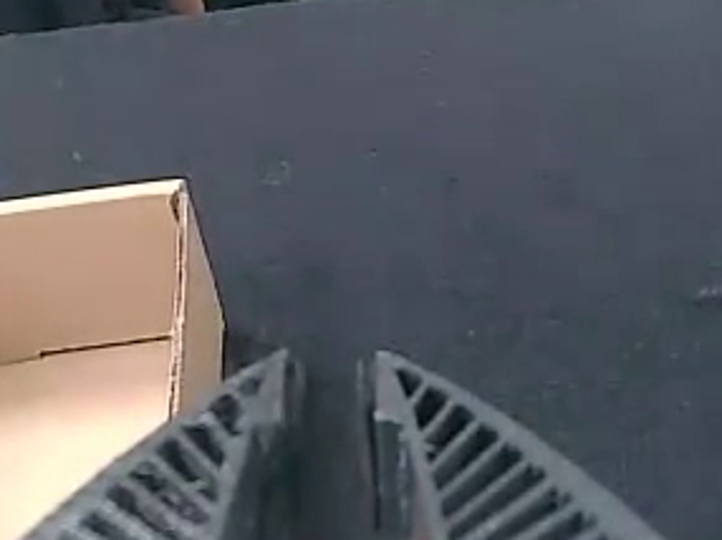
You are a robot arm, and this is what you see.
Depth check: which is nearer the camera, the spot at pixel (682,44) or the spot at pixel (334,331)? Format: JSON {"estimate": "spot at pixel (334,331)"}
Okay, how far behind the spot at pixel (59,278) does the spot at pixel (672,59) sit, in centimetres? Format: JSON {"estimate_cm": 5.6}
How far off is the spot at pixel (617,94) from whoever took this picture, in centimetres? Format: JSON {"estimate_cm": 32.9}
Depth to the spot at pixel (107,437), please. I need it in centimetres. Format: JSON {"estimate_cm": 27.7}
For this image, determine the depth of the spot at pixel (49,362). I need it in centimetres. Format: JSON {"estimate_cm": 29.6}
If you stretched a string from the spot at pixel (682,44) straight to the spot at pixel (672,59), how long would it be, in centimetres? Format: JSON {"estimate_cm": 0.8}
